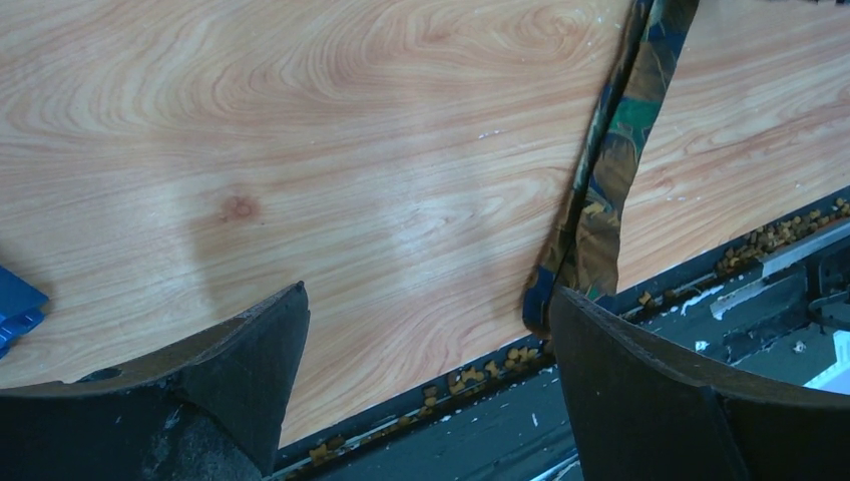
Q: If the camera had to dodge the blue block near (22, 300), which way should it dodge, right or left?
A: right
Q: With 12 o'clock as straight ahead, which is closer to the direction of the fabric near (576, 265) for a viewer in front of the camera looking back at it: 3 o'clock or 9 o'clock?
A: 9 o'clock
